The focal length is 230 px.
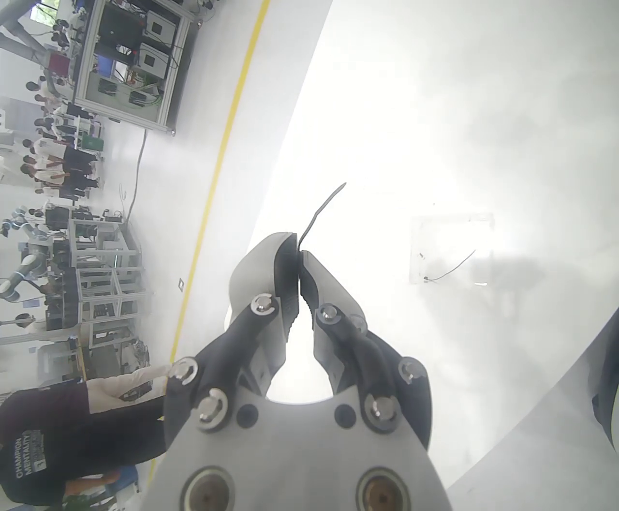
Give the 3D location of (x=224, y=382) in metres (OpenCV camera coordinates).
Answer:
(-0.023, 0.038, 0.067)

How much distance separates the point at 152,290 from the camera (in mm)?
3181

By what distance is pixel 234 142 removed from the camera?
1.863 meters

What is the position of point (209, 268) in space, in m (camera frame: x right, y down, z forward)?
(-0.843, 0.125, 2.138)

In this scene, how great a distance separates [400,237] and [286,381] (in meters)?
0.408

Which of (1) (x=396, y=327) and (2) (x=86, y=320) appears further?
(2) (x=86, y=320)

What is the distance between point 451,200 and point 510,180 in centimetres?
7.0

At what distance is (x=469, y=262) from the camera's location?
30.8cm

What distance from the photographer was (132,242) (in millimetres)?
3794

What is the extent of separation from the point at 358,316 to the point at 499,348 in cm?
31.6

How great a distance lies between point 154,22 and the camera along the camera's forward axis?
6.767ft

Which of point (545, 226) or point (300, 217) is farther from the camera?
point (300, 217)

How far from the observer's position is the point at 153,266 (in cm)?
315.4

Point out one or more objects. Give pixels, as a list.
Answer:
- thin black zip tie (322, 208)

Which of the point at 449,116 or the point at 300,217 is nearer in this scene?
the point at 449,116

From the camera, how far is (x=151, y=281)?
3.206 metres

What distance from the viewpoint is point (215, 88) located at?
205.5 centimetres

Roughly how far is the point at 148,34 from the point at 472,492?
11.633 ft
